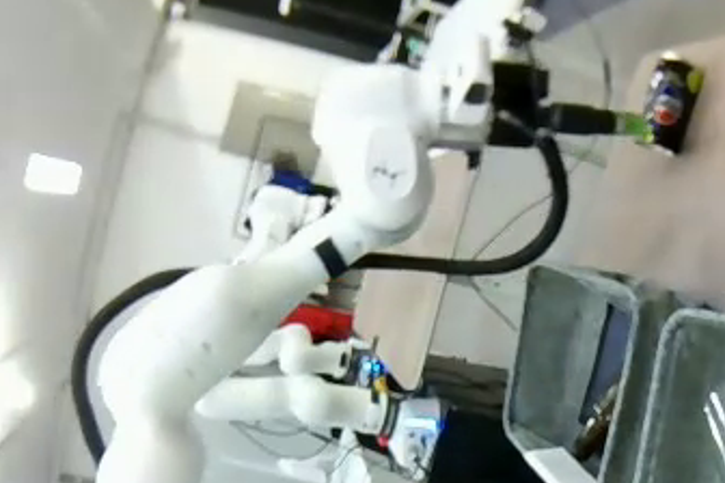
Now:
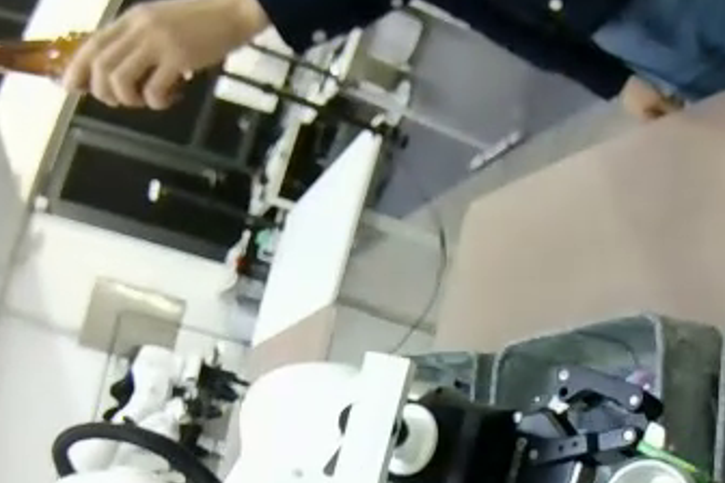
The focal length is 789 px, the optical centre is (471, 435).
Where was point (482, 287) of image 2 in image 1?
[652, 176]
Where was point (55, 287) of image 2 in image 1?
[195, 93]
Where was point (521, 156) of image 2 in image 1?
out of view
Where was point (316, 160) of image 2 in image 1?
out of view
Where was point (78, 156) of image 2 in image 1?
out of view
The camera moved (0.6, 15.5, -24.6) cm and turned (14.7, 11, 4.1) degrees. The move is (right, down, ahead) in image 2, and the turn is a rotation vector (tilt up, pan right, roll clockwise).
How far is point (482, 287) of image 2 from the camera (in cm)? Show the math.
Same point in image 1: (652, 176)
Lens distortion: too large to triangulate
Estimated depth ~ 124.5 cm
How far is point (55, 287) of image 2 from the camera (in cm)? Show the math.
Same point in image 1: (195, 93)
Lens distortion: too large to triangulate
Estimated depth ~ 562.3 cm
